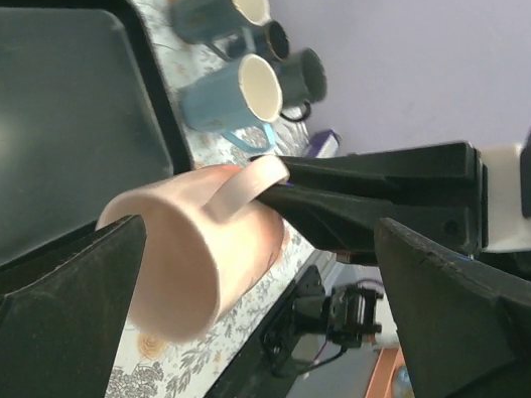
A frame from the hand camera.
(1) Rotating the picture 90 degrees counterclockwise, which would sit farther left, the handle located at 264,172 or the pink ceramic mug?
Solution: the handle
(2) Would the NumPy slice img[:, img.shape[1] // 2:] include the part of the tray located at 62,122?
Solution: no
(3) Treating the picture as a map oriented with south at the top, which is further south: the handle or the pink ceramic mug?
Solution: the handle
